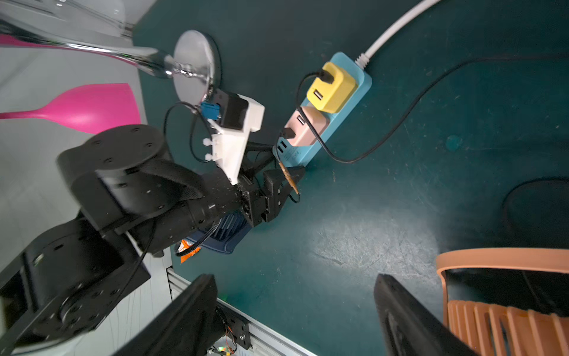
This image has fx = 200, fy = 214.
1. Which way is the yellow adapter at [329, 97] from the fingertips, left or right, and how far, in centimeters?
right 4.3
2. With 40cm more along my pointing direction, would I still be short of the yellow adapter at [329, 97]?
No.
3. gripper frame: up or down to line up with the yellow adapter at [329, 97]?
up
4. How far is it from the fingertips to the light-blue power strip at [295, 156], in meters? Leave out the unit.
0.204
